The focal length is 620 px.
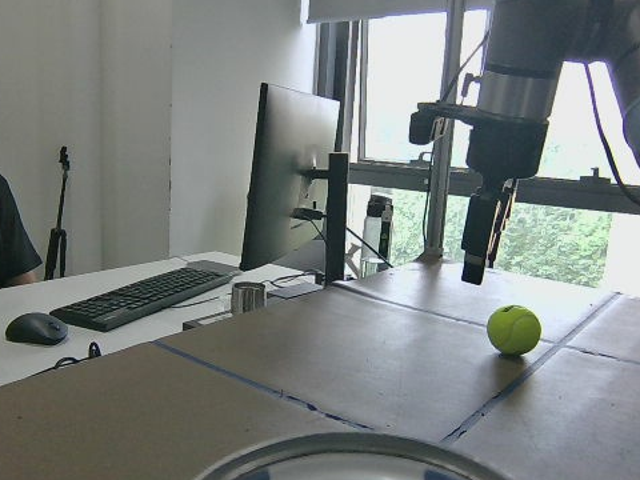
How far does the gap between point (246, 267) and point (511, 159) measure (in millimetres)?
580

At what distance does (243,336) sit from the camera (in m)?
0.84

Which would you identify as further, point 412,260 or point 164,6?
point 164,6

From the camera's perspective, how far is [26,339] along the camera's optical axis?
1032mm

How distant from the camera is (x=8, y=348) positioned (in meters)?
1.00

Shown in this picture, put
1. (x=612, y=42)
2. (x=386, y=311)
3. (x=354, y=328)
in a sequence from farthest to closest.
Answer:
(x=386, y=311) > (x=354, y=328) > (x=612, y=42)

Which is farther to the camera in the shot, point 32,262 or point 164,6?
point 164,6

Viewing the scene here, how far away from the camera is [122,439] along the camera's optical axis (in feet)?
1.81

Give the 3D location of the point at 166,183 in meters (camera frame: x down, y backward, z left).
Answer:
(-0.221, -2.413, 0.602)

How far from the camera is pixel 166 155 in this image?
7.856ft

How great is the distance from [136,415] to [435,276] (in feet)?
2.61

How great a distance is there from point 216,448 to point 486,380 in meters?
0.35

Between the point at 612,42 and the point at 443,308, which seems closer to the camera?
the point at 612,42

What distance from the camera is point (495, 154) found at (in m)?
0.61

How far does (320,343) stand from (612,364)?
0.38 meters

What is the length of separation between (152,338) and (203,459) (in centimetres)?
59.8

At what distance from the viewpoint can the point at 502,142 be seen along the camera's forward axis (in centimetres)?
59.7

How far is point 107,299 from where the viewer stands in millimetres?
1246

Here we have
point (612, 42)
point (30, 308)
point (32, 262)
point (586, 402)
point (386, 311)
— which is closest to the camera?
point (612, 42)

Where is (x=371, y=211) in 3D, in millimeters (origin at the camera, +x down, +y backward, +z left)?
(-67, -1456, -120)

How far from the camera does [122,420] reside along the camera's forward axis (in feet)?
1.92

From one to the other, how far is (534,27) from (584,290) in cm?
79.6

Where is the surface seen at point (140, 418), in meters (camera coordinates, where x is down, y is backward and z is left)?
(0.172, -0.591, 0.173)
